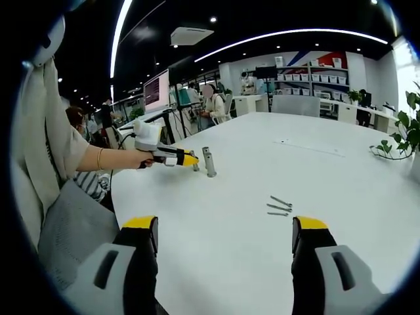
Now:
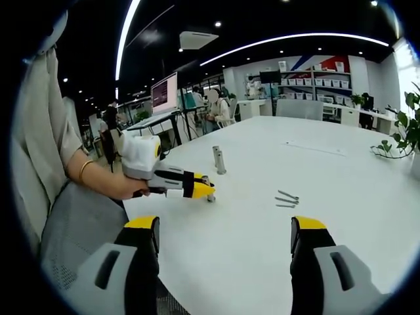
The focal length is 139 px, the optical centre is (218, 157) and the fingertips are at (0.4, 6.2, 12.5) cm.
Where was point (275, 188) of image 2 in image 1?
[268, 192]
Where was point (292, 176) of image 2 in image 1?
[286, 179]
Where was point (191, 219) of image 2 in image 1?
[184, 221]
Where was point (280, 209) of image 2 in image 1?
[272, 217]
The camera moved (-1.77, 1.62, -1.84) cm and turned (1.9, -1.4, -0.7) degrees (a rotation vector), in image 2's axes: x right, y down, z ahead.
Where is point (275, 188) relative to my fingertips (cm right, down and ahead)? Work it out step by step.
Match in image 1: (268, 192)
Lens distortion: small
Without the rotation = (268, 192) rotated by (-1.9, 1.4, 0.7) degrees = (272, 198)
Parallax in y = 198 − 188 = 10 px
Pixels from centre = 198 − 157 = 41 px
Depth = (focal length × move down − pixels from centre × move ahead) ÷ parallax = (139 × 1.62 − 41 × (-1.84)) ÷ 10 = (225.18 − (-75.44)) ÷ 10 = 300.62 ÷ 10 = 30.1 cm
Right of the camera ≈ 13.3 cm
Down from the camera ≈ 7.2 cm
Offset = (right, down, depth) − fingertips = (13.3, 7.2, 30.1) − (0.4, 6.2, 12.5) = (12.9, 1.0, 17.6) cm
Between the fingers? no
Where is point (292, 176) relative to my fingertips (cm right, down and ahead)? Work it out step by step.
Match in image 1: (286, 179)
Lens distortion: too large to triangulate
Estimated depth ≈ 31.8 cm
Right of the camera ≈ 18.8 cm
Down from the camera ≈ 4.9 cm
Offset = (right, down, depth) − fingertips = (18.8, 4.9, 31.8) − (0.4, 6.2, 12.5) = (18.4, -1.3, 19.3) cm
Between the fingers? no
